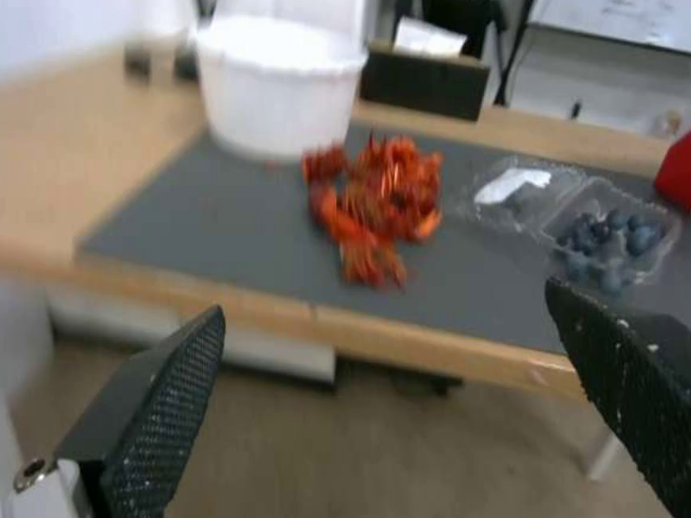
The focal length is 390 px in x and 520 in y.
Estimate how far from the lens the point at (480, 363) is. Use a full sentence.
The distance between the lens and the point at (480, 363) is 27.5 centimeters.
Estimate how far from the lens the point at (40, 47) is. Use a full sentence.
The distance between the lens and the point at (40, 47) is 90.0 centimeters.
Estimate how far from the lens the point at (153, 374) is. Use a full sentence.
The distance between the lens and the point at (153, 374) is 8.5 centimeters.
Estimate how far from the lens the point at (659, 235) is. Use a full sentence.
The distance between the lens and the point at (659, 235) is 39.8 centimeters.
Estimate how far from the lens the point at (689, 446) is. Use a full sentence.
The distance between the lens and the point at (689, 446) is 6.8 centimeters.
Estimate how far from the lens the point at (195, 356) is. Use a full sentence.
The distance between the lens and the point at (195, 356) is 9.9 centimeters.
